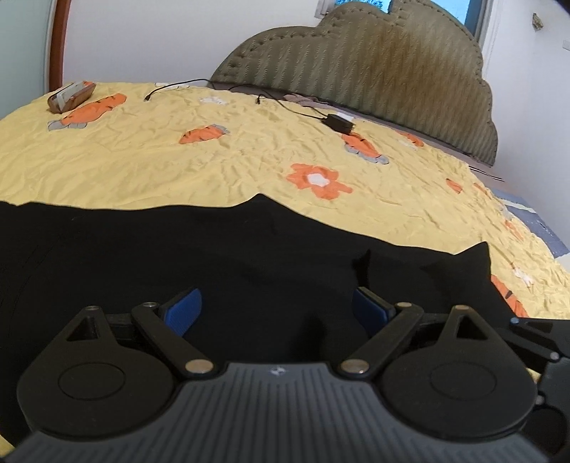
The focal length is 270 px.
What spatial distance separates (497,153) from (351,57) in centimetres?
164.3

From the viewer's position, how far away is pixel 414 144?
0.80m

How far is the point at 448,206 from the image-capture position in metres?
0.44

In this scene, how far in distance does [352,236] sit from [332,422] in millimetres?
234

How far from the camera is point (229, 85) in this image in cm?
102.1

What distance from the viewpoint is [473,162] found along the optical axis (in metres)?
1.33

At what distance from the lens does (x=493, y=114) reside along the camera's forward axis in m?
1.38

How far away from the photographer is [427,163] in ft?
2.09

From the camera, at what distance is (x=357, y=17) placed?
886mm

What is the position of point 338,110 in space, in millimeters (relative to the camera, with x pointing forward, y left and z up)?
(1089, -274, 515)

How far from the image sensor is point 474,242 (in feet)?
1.17

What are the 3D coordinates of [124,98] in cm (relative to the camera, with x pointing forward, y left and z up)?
(48.2, 34.9, 28.8)

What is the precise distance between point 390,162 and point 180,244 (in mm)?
491

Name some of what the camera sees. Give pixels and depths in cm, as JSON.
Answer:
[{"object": "yellow flowered bedspread", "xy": [143, 167], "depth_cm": 28.4}]

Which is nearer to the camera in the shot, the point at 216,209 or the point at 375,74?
the point at 216,209

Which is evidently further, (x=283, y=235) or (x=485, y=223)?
(x=485, y=223)

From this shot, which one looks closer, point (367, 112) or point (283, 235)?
point (283, 235)

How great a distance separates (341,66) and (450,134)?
91.9cm
